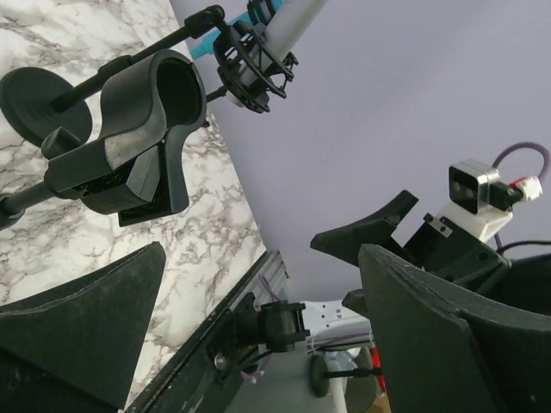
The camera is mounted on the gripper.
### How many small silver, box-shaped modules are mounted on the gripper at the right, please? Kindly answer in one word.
One

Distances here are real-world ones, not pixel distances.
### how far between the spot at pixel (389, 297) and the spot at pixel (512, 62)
29.0 inches.

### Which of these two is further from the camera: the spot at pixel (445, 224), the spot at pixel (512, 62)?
The spot at pixel (512, 62).

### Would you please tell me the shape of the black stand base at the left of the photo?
The base is a round disc.

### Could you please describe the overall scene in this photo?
The view looks past dark gripper fingers towards a marble-patterned surface with black stands and holders on it. One holder is an open, curved clip, and a cage-like mount near the top surrounds a pale cylinder. On the right, another black gripper with a small camera-like module reaches in against a plain greyish-lilac background.

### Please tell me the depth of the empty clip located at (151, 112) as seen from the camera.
6.3 inches.

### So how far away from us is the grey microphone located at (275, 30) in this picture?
13.1 inches.

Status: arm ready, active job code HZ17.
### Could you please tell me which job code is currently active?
The active job code is HZ17.

